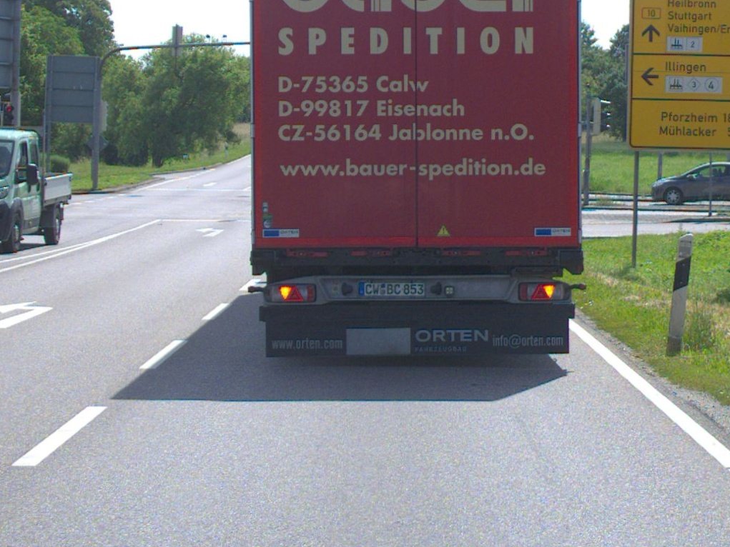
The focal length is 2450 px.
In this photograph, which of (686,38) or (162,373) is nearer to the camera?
(162,373)

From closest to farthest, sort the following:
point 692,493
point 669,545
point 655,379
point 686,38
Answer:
point 669,545 < point 692,493 < point 655,379 < point 686,38

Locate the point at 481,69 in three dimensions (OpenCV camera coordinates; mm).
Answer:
(881, -1534, 18465)

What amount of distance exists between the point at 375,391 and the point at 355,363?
2.16 m

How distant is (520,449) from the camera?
528 inches

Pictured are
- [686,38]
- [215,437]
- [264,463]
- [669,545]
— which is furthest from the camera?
[686,38]

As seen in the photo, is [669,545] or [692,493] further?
[692,493]

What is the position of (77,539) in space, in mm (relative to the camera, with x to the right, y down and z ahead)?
(-1175, 1081, 10076)

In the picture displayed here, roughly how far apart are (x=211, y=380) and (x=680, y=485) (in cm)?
648

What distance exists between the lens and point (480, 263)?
732 inches

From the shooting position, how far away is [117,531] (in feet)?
34.4

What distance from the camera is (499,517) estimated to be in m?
10.7

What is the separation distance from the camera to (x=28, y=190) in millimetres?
43013

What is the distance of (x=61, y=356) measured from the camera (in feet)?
63.9

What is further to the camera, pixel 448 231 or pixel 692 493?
pixel 448 231

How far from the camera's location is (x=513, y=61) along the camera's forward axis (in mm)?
18444

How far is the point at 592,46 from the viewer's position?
60.6ft

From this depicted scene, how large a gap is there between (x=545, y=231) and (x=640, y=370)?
1330mm

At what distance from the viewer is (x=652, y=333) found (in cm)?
2279

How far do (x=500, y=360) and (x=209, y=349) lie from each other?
8.52 ft

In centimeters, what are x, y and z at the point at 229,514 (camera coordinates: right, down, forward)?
(-60, 107, 1099)

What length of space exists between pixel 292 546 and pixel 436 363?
935 cm

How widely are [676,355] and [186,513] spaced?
9.74 metres
